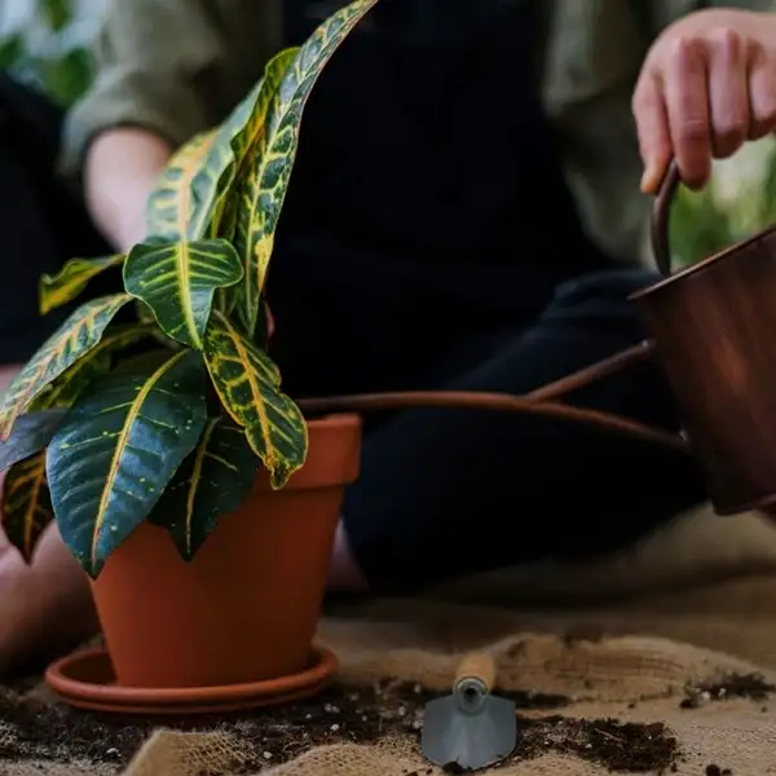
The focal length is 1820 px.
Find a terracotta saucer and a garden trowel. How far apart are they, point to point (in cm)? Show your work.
Terracotta saucer: pixel (177, 701), depth ≈ 100.6 cm
Garden trowel: pixel (470, 719), depth ≈ 97.9 cm
Offset in the image plane ≈ 16.1 cm
Depth offset = 100.6 − 97.9 = 2.7 cm
Straight-line distance = √(offset in the image plane² + depth offset²) = √(16.1² + 2.7²) = 16.3 cm
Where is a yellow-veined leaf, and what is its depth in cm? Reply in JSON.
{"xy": [124, 452], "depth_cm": 94.5}
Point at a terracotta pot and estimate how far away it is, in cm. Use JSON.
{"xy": [232, 581], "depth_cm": 101.8}
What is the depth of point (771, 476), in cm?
103.3
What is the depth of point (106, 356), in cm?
104.6
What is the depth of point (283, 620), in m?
1.04
